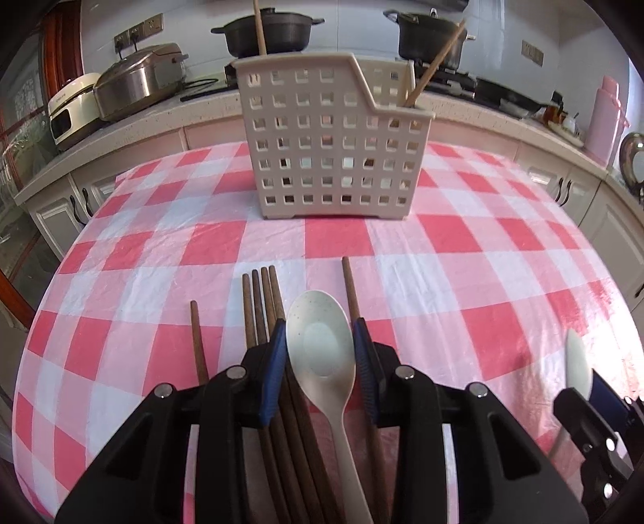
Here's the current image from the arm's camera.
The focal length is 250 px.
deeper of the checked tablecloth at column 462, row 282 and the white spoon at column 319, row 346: checked tablecloth
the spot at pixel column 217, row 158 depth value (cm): 35.2
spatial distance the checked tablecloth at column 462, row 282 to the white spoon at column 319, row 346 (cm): 13.1
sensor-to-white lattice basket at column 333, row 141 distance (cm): 17.4
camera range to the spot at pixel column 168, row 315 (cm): 16.1
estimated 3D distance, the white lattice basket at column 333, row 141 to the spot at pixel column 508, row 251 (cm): 20.5
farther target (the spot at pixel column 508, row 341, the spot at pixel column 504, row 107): spot at pixel column 504, row 107
